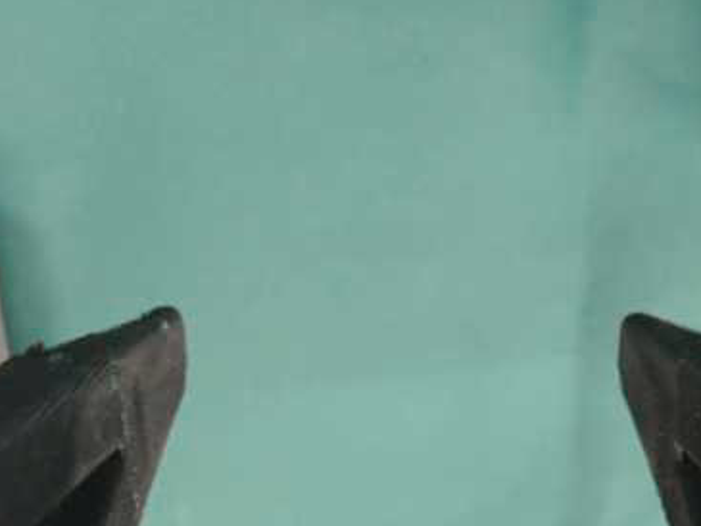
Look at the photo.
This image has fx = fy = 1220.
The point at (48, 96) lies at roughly thirty-seven centimetres from the camera.
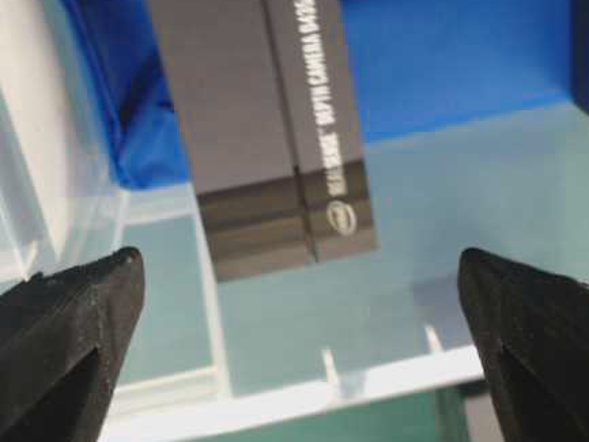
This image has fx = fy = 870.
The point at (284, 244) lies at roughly twenty-seven centimetres from the camera.
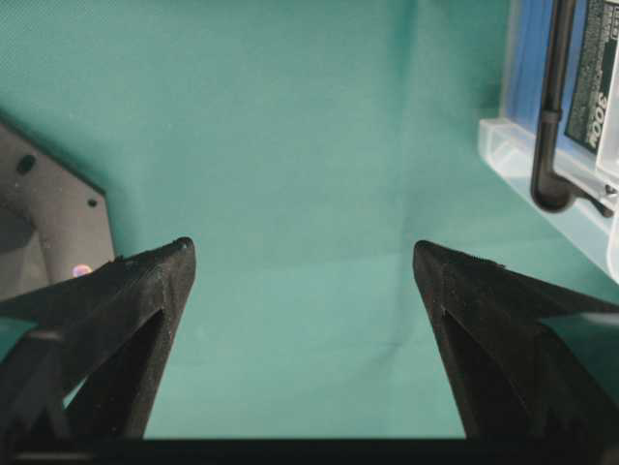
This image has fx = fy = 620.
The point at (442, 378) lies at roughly forty-eight centimetres from the camera.
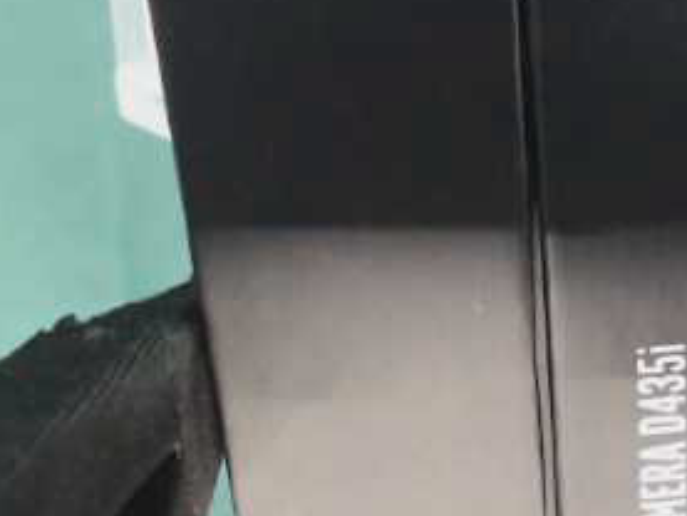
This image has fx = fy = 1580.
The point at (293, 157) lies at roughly fourteen centimetres from the camera.
